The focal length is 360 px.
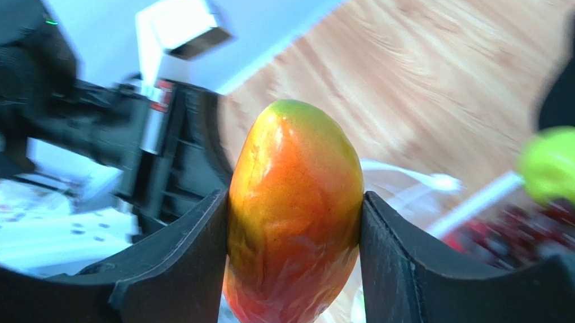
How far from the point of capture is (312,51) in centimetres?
66.2

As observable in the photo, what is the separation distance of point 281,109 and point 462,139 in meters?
0.436

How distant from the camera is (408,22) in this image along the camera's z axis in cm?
59.5

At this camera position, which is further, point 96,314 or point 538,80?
point 538,80

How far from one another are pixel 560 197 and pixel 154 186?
32.0cm

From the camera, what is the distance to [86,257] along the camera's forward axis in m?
0.447

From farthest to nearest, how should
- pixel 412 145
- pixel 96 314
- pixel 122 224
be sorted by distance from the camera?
pixel 412 145, pixel 122 224, pixel 96 314

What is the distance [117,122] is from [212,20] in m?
0.098

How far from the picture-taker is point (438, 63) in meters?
0.546

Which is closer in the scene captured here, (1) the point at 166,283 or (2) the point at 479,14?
(1) the point at 166,283

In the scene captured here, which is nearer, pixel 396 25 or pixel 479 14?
pixel 479 14

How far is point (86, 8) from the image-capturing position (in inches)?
23.66

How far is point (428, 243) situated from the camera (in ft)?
0.298

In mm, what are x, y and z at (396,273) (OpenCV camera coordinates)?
(25, 26, 84)

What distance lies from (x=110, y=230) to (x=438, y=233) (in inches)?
15.45

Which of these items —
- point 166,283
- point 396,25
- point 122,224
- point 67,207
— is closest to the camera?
point 166,283

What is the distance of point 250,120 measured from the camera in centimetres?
66.8

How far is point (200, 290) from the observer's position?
4.04 inches

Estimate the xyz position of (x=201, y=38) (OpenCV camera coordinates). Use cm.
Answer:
(-5.8, -8.3, 24.4)

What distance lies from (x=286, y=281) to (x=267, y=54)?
63.6 cm

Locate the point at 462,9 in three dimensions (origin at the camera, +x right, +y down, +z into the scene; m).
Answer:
(0.275, -0.239, 0.561)

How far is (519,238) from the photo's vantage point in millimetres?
294

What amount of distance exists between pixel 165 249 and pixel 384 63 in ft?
1.845
